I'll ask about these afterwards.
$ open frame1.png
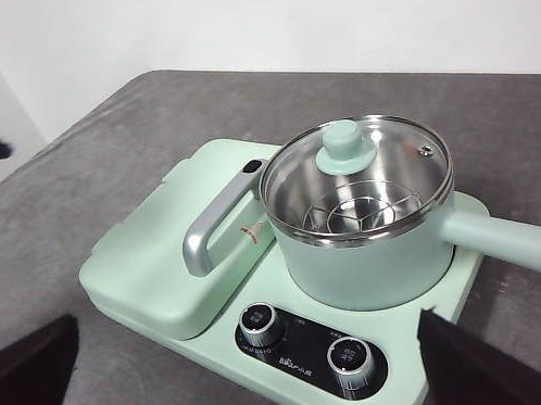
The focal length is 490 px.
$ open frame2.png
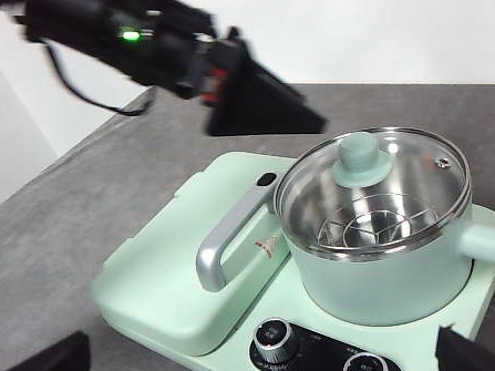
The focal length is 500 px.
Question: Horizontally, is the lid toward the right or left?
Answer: right

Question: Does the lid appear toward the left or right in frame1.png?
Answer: right

